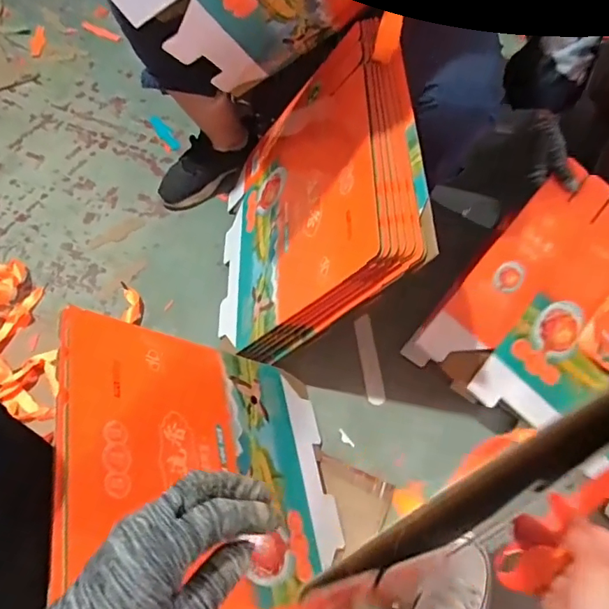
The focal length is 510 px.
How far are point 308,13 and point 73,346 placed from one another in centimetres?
53.1

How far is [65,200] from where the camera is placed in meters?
1.047

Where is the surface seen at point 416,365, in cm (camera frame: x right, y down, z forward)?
(19.2, 10.5, 87.3)

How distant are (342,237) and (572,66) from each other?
0.473 meters

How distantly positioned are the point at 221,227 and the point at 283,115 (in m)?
0.243

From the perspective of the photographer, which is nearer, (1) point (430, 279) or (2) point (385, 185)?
(2) point (385, 185)

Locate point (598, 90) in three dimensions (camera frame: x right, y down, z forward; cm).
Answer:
(45.2, -33.0, 78.3)

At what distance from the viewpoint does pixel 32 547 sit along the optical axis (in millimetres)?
427

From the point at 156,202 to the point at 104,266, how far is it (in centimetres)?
17.4

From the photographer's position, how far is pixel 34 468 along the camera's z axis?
0.440 meters

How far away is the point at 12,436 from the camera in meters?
0.427

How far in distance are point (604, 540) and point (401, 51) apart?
608 millimetres

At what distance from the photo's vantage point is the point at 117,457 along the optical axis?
0.520m

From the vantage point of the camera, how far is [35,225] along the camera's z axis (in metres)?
1.020

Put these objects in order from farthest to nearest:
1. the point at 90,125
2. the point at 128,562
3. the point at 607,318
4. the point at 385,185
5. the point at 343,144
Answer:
the point at 90,125
the point at 607,318
the point at 343,144
the point at 385,185
the point at 128,562

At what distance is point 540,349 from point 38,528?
0.678 m

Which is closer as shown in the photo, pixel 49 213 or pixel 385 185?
pixel 385 185

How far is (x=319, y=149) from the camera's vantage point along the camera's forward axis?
2.518 feet

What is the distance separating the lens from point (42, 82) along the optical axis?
1.207 meters

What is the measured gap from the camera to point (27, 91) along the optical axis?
118.4cm

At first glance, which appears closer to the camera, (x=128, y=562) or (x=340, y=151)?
(x=128, y=562)

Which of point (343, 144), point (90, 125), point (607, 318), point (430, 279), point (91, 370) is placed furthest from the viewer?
point (90, 125)

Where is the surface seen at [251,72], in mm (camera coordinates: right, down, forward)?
(-81, -353, 775)
